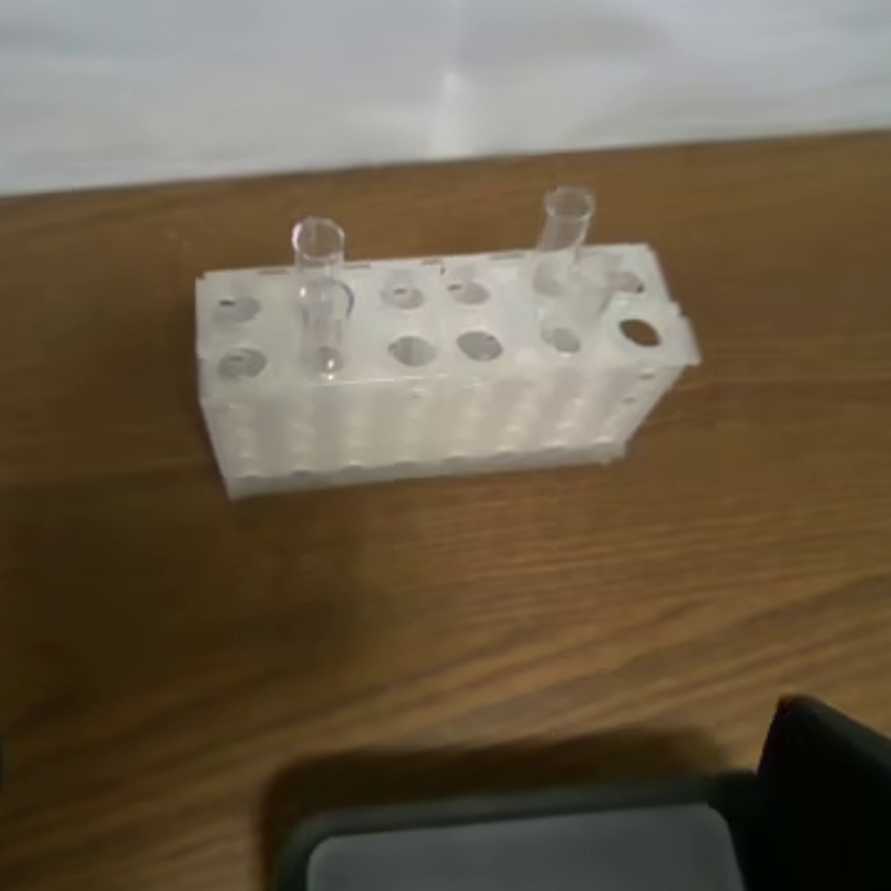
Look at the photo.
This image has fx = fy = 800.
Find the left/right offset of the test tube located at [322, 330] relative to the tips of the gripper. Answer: The left/right gap between the gripper fingers and the test tube located at [322, 330] measures 32 mm left.
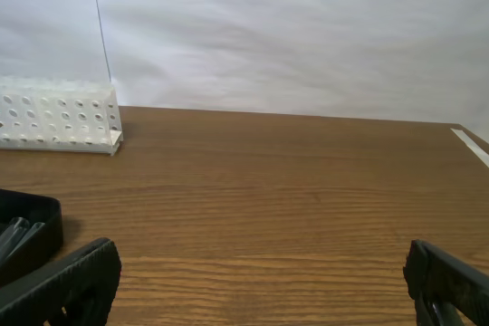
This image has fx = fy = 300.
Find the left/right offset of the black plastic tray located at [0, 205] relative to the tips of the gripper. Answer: The left/right gap between the gripper fingers and the black plastic tray located at [0, 205] measures 283 mm left.
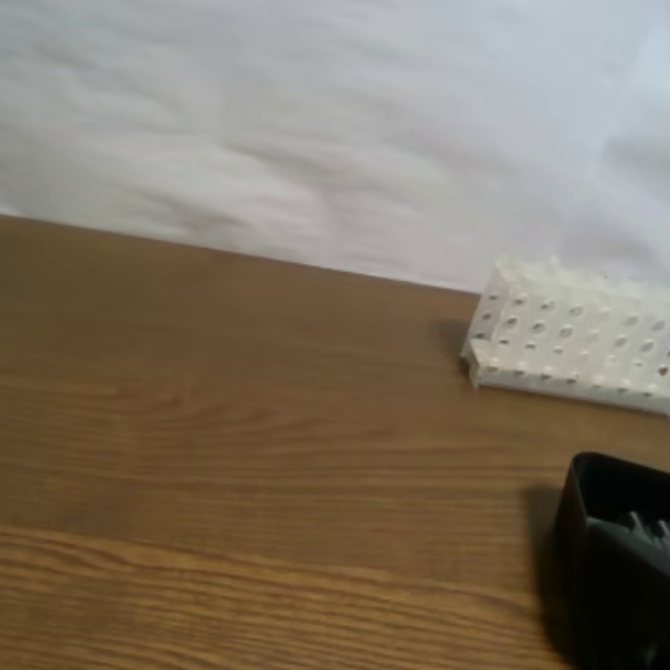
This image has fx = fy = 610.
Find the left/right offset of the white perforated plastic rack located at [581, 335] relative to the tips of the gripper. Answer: The left/right gap between the gripper fingers and the white perforated plastic rack located at [581, 335] measures 212 mm right.
